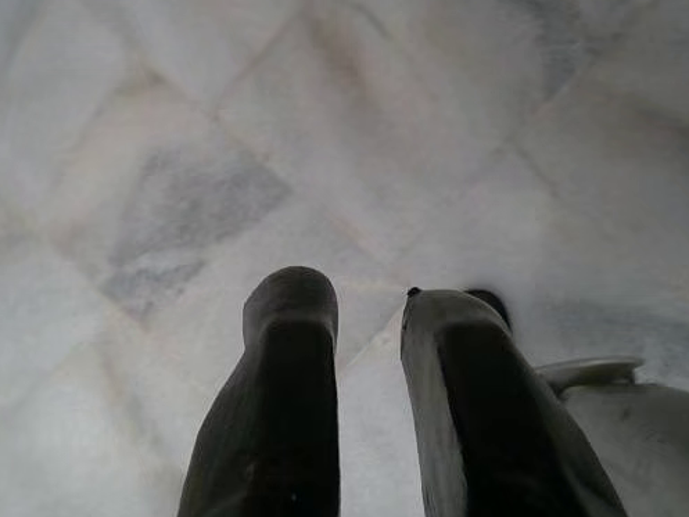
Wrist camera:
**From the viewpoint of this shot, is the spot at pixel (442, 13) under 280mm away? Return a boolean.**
False

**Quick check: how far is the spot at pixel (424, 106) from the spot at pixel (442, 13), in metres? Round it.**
Approx. 0.11m.

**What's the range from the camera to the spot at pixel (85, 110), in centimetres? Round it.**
Approx. 68cm.

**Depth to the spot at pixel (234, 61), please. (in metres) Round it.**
Approx. 0.65m.

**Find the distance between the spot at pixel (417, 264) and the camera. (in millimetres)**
Approx. 631mm.

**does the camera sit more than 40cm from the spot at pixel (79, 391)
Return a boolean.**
True

